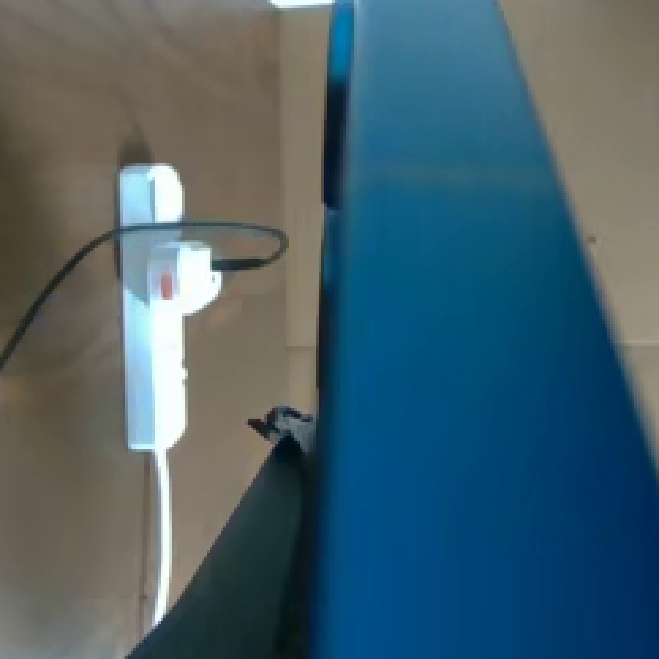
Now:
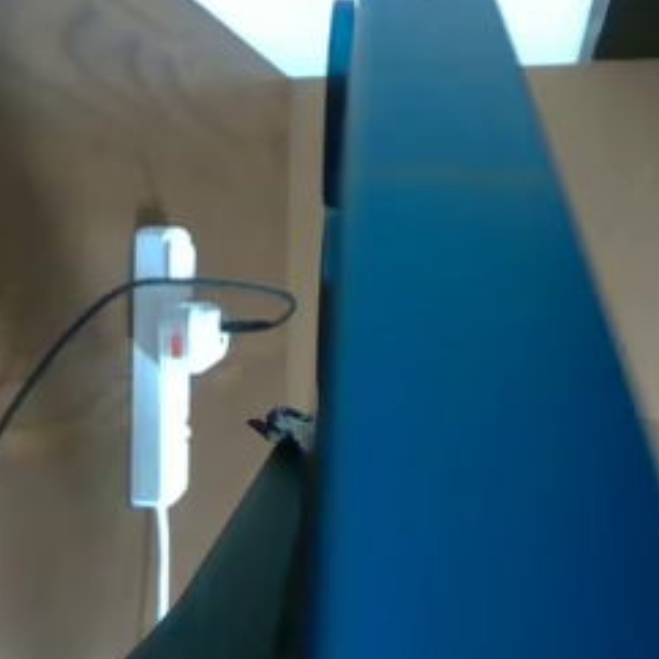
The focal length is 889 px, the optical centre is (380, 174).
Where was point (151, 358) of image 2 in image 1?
[141, 299]
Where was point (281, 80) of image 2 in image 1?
[269, 9]
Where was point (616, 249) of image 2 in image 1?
[618, 175]
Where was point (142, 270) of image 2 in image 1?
[128, 212]
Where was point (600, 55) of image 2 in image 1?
out of view
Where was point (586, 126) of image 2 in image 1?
[585, 49]
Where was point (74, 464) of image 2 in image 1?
[65, 410]
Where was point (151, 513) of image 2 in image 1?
[149, 456]
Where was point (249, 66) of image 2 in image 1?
out of view
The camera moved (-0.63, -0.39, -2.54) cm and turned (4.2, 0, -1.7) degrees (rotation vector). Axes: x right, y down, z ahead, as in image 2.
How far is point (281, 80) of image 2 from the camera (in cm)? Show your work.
In image 1: (269, 9)
Lens distortion: small
With the camera's turn undone = (269, 9) rotated by (-4.2, 0, 1.7) degrees = (274, 72)
Shift in y = 72 - 80 = -8 px, too small to triangulate
Depth ≈ 106.8 cm
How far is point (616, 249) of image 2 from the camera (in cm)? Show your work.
In image 1: (618, 175)
Lens distortion: small
With the camera's turn undone = (618, 175) rotated by (-4.2, 0, 1.7) degrees = (618, 247)
Shift in x = 618 - 616 = 2 px, too small to triangulate
Depth ≈ 97.5 cm
